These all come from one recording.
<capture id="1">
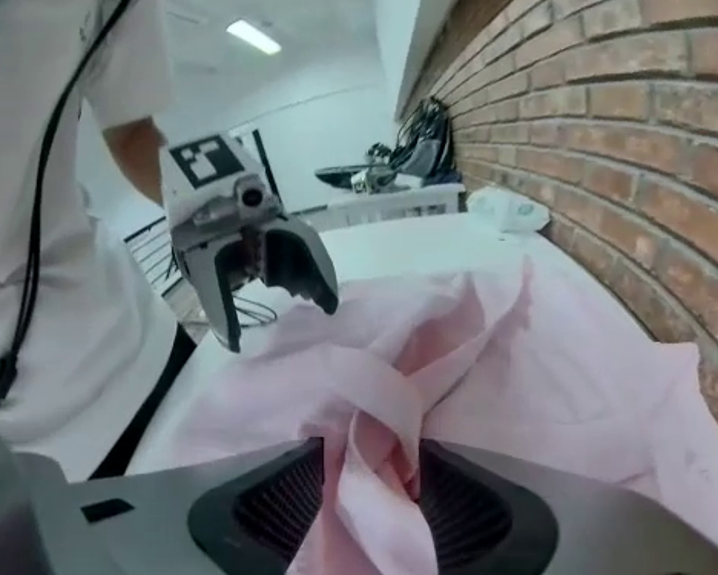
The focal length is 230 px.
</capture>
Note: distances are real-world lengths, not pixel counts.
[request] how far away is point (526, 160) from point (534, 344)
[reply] Somewhere around 48.0 cm.
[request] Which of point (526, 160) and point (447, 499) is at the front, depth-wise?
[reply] point (447, 499)
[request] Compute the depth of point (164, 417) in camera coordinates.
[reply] 20.5 cm or so.
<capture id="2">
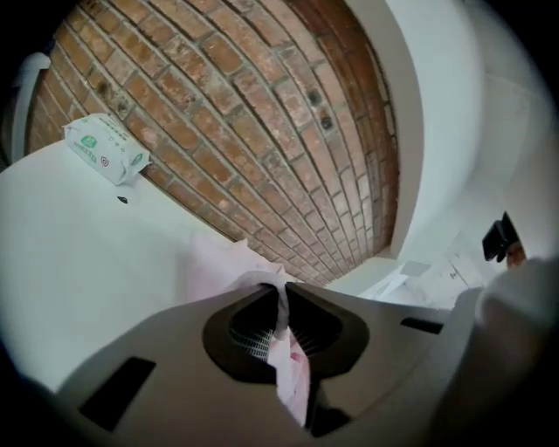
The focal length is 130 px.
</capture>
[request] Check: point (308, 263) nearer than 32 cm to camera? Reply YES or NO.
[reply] NO
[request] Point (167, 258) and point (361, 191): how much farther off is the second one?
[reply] I'd say 25.4 cm.
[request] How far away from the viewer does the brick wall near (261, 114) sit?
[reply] I'd estimate 23.5 cm.
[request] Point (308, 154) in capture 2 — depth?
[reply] Estimated at 31.9 cm.
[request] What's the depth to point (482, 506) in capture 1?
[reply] It's about 4.8 cm away.
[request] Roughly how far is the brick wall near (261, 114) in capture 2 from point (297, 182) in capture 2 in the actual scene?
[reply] Around 19.5 cm, point to point.
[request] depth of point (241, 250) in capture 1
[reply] Approximately 20.7 cm.
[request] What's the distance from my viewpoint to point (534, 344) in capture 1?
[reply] About 18.3 cm from the camera.
